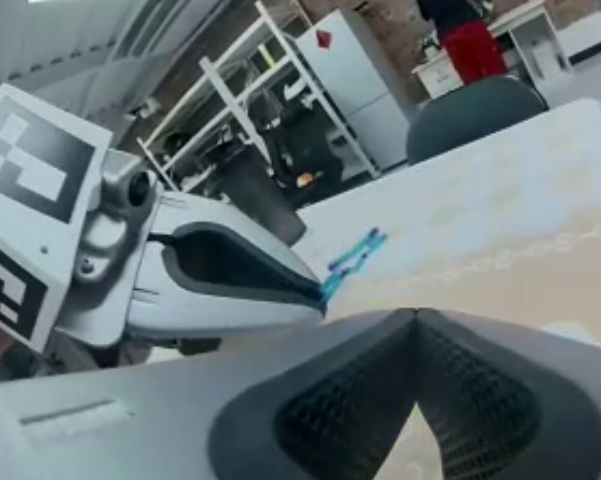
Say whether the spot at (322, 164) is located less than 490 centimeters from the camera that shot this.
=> yes
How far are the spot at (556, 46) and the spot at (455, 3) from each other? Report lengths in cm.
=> Somewhere around 101.0 centimeters.
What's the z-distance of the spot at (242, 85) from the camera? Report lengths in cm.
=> 378.5 centimeters or so.
